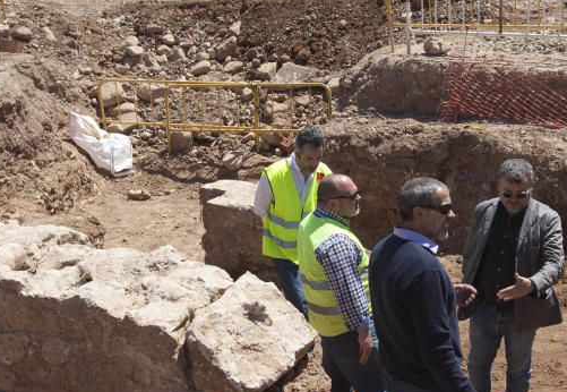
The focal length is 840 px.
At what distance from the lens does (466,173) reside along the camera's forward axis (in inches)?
358

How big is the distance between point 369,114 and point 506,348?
607 centimetres

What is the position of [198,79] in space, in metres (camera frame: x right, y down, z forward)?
(-1.42, -1.97, 14.57)

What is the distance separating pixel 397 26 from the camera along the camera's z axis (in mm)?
13023

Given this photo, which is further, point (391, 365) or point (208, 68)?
point (208, 68)

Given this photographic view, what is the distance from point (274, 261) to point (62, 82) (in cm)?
870

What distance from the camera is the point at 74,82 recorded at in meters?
14.1

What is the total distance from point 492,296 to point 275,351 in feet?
4.28

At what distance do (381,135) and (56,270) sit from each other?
525cm

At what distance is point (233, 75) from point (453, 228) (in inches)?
261

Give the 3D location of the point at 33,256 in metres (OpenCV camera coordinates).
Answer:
(-1.56, 0.38, 5.47)

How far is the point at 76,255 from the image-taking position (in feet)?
18.0

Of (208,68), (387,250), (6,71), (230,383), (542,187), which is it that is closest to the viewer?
(387,250)

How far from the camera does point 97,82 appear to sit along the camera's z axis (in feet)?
46.2

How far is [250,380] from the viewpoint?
167 inches

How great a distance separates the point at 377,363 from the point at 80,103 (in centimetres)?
1027

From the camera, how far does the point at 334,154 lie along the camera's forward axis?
9962mm

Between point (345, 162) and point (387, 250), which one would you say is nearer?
point (387, 250)

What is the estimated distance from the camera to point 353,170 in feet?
32.2

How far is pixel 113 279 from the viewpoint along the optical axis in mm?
4991

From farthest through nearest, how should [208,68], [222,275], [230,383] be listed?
[208,68]
[222,275]
[230,383]

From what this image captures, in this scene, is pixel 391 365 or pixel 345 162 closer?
pixel 391 365

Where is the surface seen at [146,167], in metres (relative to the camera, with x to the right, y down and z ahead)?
(-2.01, -0.42, 12.76)
